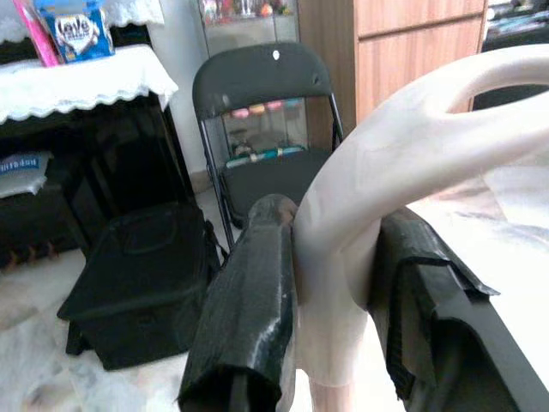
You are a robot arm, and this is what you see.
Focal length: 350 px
Input: Not the pixel distance, the real one: how far is the point at [141, 259] from the point at [382, 226]? Roughly is fine. Write numbers in words.
Output: One hundred three centimetres
Input: Report the depth value at the point at [30, 323]. Roughly is fine. Write numbers in words.
Output: One hundred sixteen centimetres
Input: Let me know the depth of the point at [382, 226]. Roughly is fine. Write numbers in words.
Output: Seven centimetres
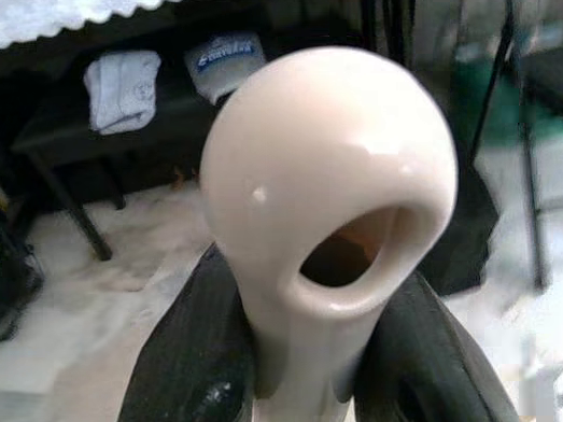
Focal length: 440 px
Input: Not the pixel distance, the real one: how far is the point at [558, 284] from the point at [171, 101]? Roughly is fine. Write numbers in words.
Output: Ninety-four centimetres
Input: Report the depth value at the point at [459, 271]. Roughly is fine. Write numbers in words.
Output: Ninety-three centimetres
Input: Let me know the depth of the point at [558, 284]. Roughly is fine. Write numbers in words.
Output: Ninety-seven centimetres
